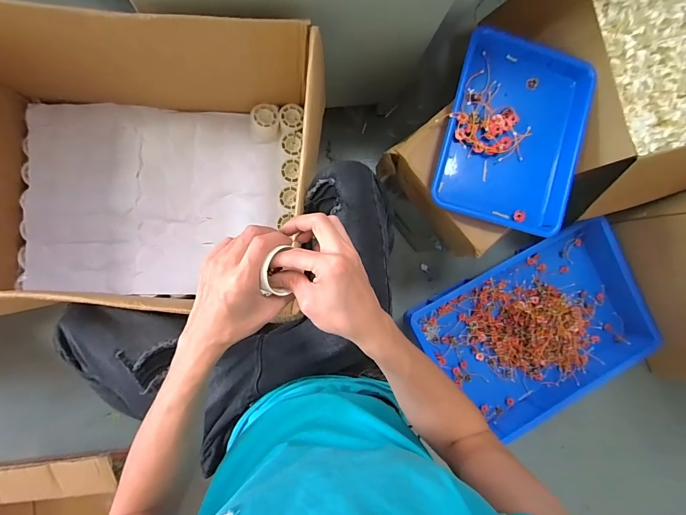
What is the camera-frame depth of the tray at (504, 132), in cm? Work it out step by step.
Opposite edges: (538, 45), (492, 223)
Physical size across the line of sight ≈ 33.9 cm
Apparent size = √((538 − 492)² + (223 − 45)²) = 184 px
Focal length ≈ 350 px
Distance from the camera = focal length × physical size / apparent size = 350 × 33.9 / 184 = 64.5 cm
